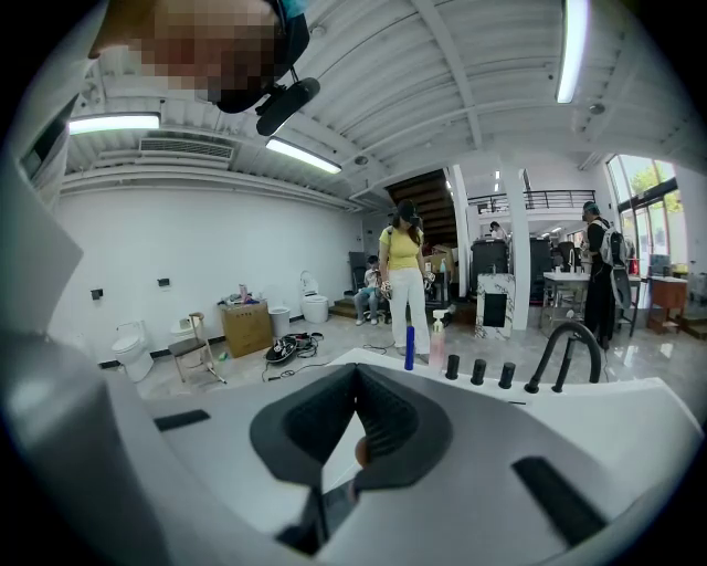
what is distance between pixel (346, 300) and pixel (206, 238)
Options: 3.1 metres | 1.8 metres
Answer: 3.1 metres
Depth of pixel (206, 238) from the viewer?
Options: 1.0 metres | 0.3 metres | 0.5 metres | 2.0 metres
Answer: 2.0 metres
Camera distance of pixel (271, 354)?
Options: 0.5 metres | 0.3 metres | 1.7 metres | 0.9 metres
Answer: 1.7 metres
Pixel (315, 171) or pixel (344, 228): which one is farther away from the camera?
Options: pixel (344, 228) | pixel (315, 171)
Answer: pixel (344, 228)
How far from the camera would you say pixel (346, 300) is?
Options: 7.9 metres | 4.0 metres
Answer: 4.0 metres
